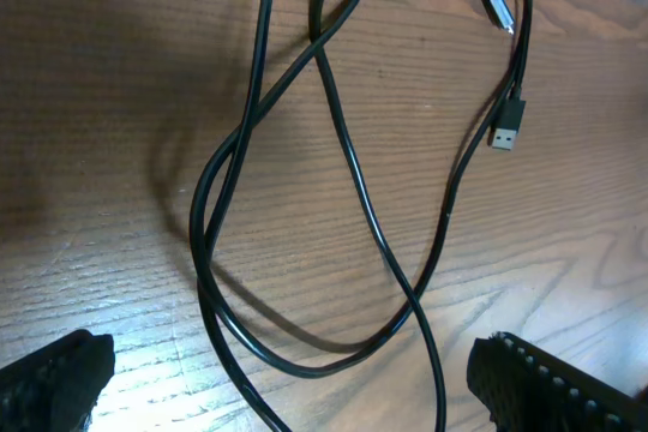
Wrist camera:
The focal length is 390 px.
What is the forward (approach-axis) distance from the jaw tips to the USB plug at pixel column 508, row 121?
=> About 18 centimeters
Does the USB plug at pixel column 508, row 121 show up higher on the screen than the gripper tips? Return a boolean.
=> True
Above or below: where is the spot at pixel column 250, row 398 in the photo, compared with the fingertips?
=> Below
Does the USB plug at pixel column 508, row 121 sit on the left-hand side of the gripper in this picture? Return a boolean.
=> False
